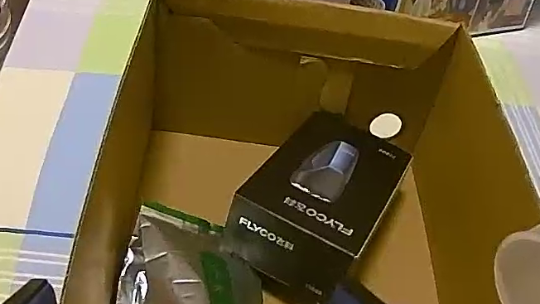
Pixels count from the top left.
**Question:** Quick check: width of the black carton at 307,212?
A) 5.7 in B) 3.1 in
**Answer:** B

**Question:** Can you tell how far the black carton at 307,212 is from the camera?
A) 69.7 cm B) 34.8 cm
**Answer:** B

